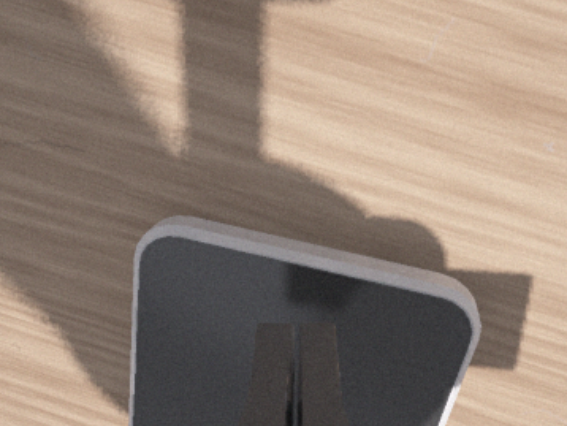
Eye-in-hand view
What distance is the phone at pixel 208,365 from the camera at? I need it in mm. 116 mm
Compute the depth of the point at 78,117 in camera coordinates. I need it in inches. 4.3 in
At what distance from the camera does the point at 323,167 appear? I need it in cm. 10.1 cm
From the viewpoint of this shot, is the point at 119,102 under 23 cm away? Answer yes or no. Yes
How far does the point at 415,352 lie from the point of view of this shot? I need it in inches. 4.1 in
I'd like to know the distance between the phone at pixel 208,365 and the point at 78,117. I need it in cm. 6.2 cm
